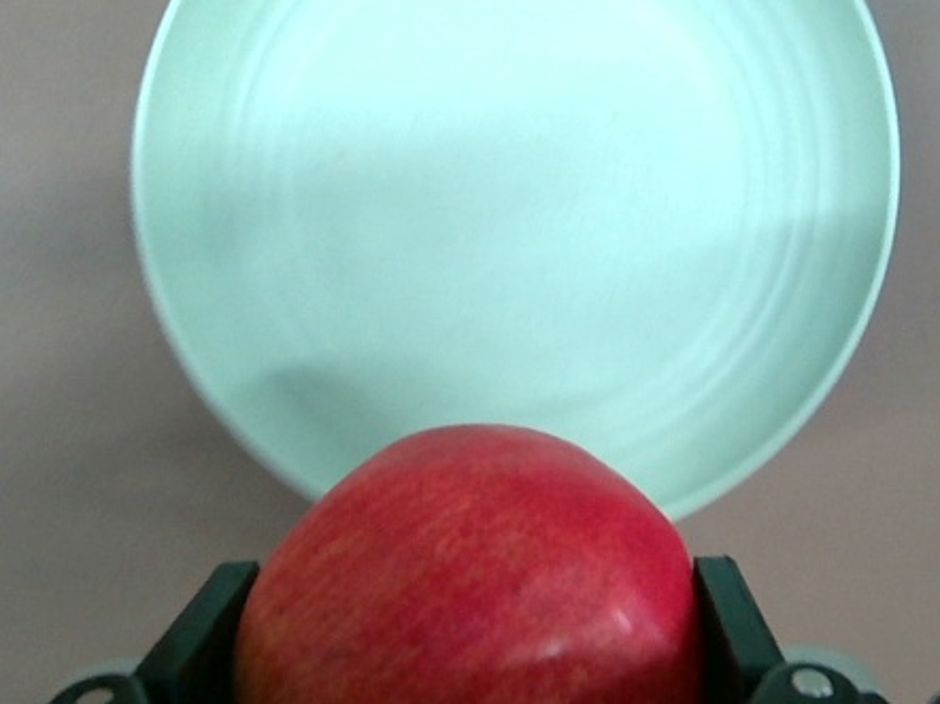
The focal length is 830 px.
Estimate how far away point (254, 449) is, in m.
0.256
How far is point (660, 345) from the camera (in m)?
0.271
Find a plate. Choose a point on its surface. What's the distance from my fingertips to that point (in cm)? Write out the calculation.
Where the fingertips would meet: pixel (478, 583), depth ~ 16.4 cm
Plate: pixel (515, 120), depth ~ 25.6 cm
Ahead = object depth - fingertip depth = 25.6 - 16.4 = 9.2 cm
Right of the fingertips ~ 0.6 cm
Down from the fingertips ~ -11.1 cm
Straight-line distance = sqrt(ahead**2 + right**2 + down**2) = sqrt(9.2**2 + 0.6**2 + (-11.1)**2) = 14.4 cm
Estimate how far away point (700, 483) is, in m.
0.266
